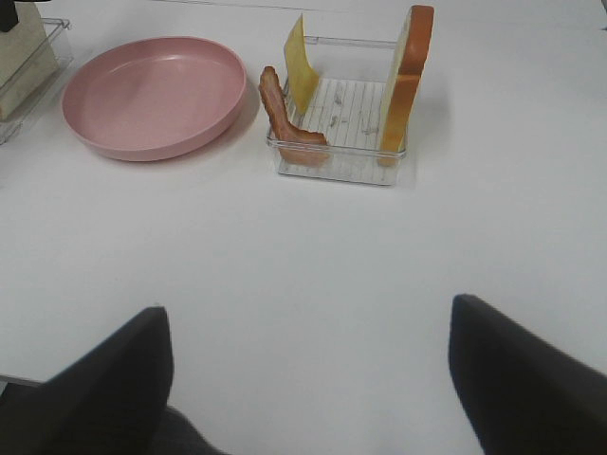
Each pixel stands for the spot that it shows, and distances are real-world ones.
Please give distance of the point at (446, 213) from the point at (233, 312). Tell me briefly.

Around 21.4 cm.

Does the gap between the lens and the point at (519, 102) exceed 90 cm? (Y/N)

N

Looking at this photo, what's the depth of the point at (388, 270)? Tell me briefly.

About 40.6 cm from the camera.

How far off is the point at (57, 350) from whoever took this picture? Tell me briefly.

Around 37.1 cm.

